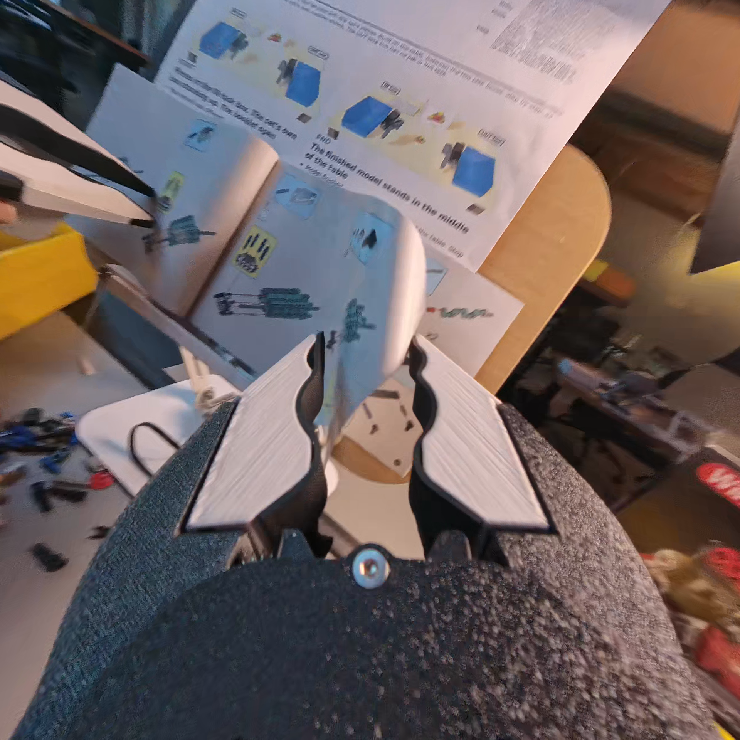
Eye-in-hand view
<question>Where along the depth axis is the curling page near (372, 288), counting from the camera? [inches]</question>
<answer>5.2</answer>
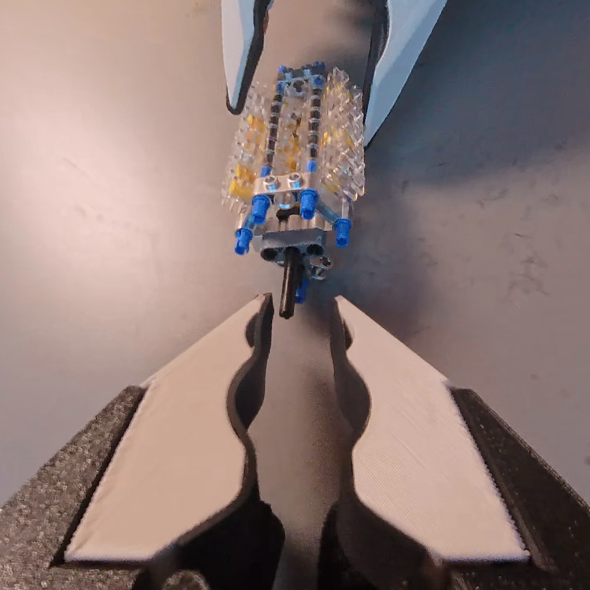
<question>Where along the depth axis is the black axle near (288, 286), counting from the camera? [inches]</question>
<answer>5.9</answer>
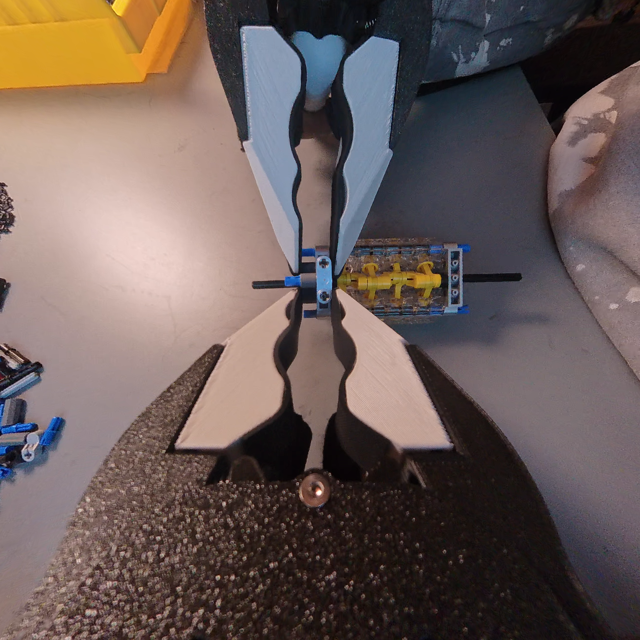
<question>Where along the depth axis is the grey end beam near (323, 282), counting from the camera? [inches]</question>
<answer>5.3</answer>
